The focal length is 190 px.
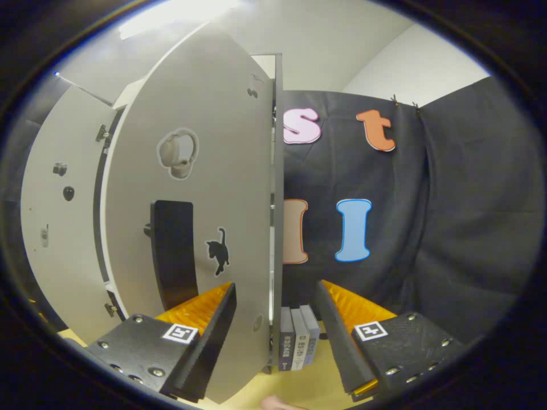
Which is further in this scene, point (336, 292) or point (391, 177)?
point (391, 177)

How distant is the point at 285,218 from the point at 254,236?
0.490 metres

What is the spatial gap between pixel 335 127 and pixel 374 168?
29.8 centimetres

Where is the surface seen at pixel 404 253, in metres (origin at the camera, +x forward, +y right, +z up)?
(0.733, 0.674, -0.280)

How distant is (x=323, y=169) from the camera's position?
30.74 inches

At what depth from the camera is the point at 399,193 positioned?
728 millimetres

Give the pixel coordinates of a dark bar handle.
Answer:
(172, 250)

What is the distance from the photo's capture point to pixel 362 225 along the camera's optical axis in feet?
2.462

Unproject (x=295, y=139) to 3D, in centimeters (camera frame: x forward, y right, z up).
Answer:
(80.0, 10.2, 35.0)

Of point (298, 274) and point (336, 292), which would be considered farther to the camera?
point (298, 274)

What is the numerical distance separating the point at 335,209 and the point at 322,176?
0.174 m

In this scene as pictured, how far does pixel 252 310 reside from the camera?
0.264 metres

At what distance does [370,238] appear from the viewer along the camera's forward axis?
2.440 ft

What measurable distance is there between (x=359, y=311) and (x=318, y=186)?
733 millimetres

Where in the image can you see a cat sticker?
(218, 256)

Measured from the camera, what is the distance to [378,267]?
738 mm

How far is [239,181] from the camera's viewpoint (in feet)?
0.818

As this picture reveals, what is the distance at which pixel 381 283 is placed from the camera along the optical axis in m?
0.749

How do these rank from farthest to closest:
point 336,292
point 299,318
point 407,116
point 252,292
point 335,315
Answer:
point 407,116 > point 299,318 > point 252,292 > point 336,292 > point 335,315
